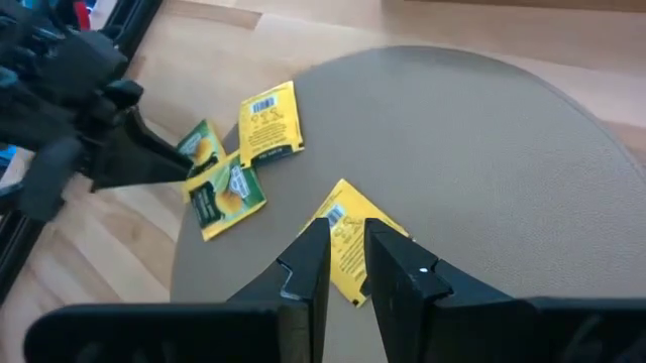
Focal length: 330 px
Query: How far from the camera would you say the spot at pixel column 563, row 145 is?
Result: About 20.7 cm.
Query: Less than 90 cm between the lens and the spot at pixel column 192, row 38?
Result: Yes.
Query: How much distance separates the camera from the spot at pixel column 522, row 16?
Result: About 23.9 cm.
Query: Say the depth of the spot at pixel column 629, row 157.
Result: About 19.1 cm.
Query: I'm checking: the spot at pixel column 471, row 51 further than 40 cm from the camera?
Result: No.
